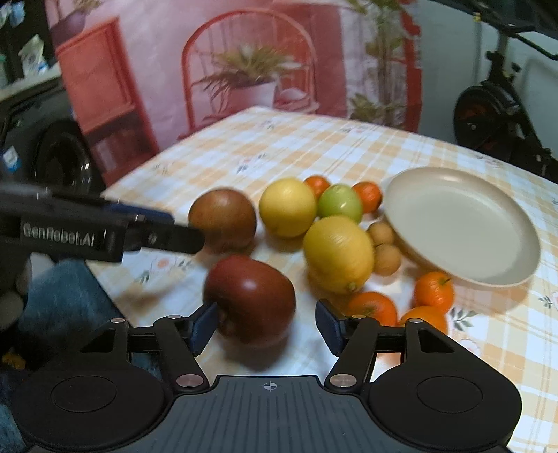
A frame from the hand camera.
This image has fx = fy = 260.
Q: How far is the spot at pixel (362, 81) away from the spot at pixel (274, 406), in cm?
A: 96.8
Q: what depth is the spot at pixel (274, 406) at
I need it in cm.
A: 4.8
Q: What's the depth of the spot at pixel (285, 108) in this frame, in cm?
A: 73.8
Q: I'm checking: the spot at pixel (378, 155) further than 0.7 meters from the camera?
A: no
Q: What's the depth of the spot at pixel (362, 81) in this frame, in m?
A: 0.731
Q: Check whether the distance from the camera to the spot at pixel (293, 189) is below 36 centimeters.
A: yes
